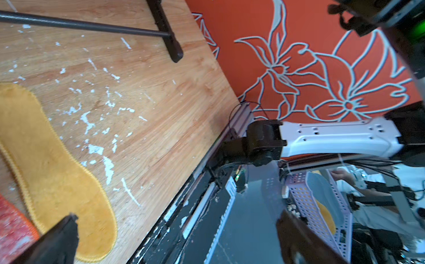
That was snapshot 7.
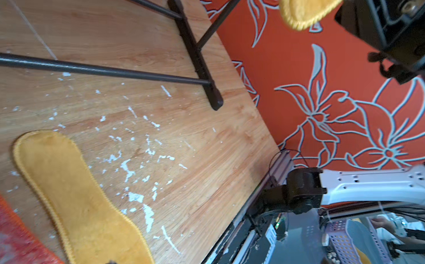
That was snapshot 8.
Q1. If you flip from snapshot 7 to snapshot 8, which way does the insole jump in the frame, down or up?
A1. down

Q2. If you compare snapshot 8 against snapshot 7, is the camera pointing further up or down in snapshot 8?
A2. up

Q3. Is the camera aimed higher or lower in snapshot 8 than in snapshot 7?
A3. higher

